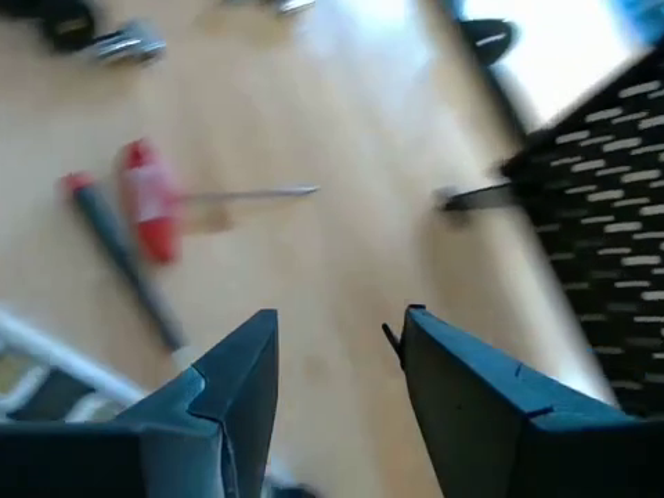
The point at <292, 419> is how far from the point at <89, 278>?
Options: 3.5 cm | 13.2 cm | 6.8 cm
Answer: 13.2 cm
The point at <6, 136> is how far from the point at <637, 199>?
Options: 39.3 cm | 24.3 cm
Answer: 39.3 cm
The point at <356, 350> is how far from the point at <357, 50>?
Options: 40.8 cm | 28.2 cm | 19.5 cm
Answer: 28.2 cm
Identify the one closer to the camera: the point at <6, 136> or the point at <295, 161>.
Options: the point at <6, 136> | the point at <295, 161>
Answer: the point at <6, 136>
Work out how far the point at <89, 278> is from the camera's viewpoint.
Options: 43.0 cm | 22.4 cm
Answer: 22.4 cm
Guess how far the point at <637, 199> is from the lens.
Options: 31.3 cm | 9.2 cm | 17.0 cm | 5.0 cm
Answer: 31.3 cm
